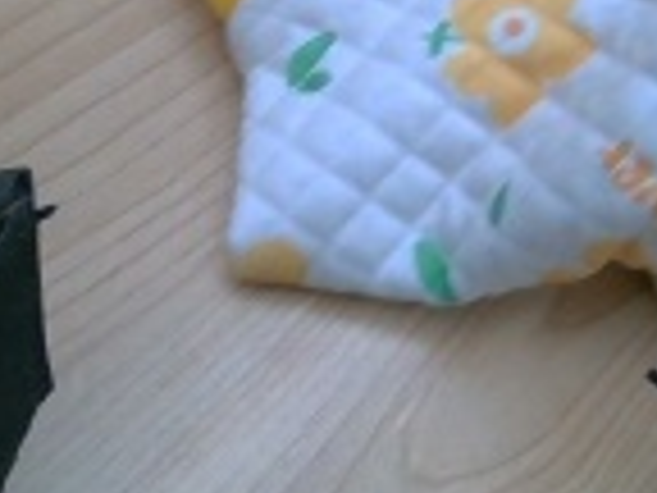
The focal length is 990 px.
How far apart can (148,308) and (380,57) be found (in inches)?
2.60

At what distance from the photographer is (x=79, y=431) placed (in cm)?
17.8

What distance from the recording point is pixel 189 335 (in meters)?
0.189

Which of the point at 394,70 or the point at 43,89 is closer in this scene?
the point at 394,70

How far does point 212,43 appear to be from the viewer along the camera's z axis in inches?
8.69

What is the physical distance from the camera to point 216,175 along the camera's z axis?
20.5 cm

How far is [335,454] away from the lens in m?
0.181

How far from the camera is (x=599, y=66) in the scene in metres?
0.174

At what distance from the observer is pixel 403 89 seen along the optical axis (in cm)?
18.8

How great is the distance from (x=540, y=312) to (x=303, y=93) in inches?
2.49

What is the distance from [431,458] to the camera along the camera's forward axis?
0.600 feet

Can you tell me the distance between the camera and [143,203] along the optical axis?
0.657 feet

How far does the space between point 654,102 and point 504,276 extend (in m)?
0.041

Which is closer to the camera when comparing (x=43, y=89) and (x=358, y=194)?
(x=358, y=194)

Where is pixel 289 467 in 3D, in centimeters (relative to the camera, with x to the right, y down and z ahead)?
(-0.7, 3.9, 17.9)

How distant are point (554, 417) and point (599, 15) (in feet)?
0.243

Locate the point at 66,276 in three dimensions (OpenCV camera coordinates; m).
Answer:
(-0.052, 0.006, 0.191)

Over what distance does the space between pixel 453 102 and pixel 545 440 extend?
0.064 meters

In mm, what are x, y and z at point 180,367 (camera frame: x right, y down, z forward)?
(-28, 22, 185)

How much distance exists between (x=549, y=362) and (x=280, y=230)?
5.7cm
